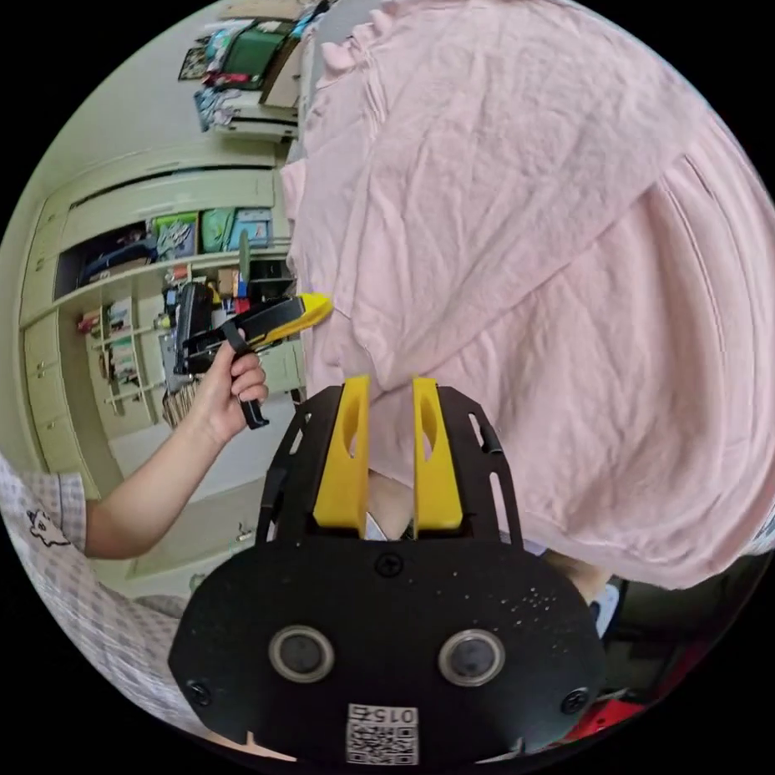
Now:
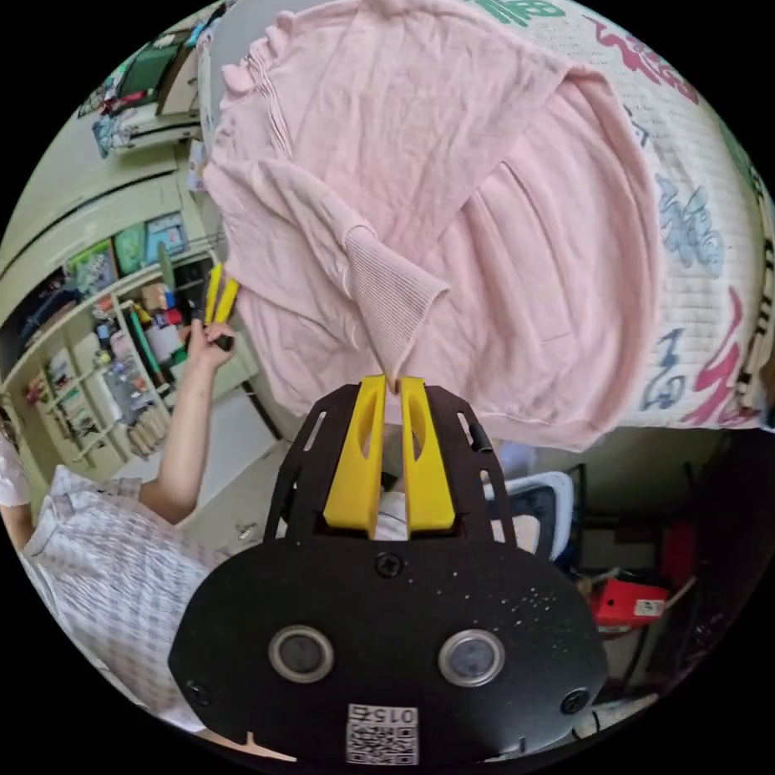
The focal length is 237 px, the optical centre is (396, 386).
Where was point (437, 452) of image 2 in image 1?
moved
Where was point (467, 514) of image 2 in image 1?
on the gripper
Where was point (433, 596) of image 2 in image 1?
on the gripper
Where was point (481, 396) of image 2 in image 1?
[612, 524]
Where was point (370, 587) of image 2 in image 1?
on the gripper
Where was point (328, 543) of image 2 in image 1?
on the gripper
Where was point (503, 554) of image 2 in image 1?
on the gripper
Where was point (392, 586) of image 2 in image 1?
on the gripper
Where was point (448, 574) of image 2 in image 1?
on the gripper
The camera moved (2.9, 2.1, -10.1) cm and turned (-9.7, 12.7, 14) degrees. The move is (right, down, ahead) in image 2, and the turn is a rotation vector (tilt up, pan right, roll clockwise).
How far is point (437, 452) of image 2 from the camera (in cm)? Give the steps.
Match in image 1: it moved, so can't triangulate
Depth ~ 7.9 cm
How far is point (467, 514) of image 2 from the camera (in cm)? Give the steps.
Match in image 1: it moves with the camera, so can't triangulate
Depth ~ 6.1 cm
